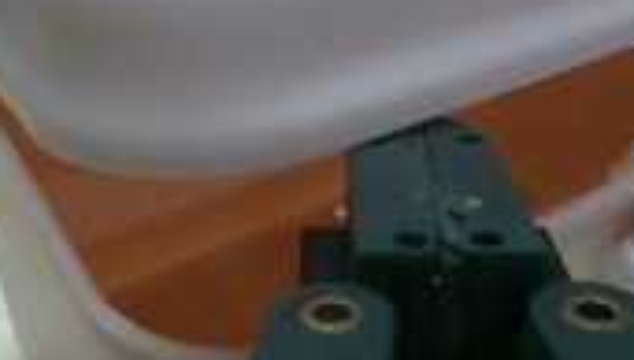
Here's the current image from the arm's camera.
Operator: how far away is the spot at (124, 20) from the camera in this shot
(in centimeters)
Robot: Roughly 8.3 cm from the viewpoint.
Operator: Find the distance between the spot at (313, 324) and the camera. (in centimeters)
Robot: 7.0 cm or so.
Operator: How far off is the spot at (276, 209) from whoever took this picture (centimeters)?
Robot: It's roughly 31.0 cm from the lens.
Operator: 4 cm — is the spot at (38, 46) closer than that to the camera? Answer yes or no.
Robot: No.
Operator: Length of the straight line joining the spot at (461, 261) and the spot at (38, 46) (centimeters)?
Robot: Somewhere around 5.0 cm.
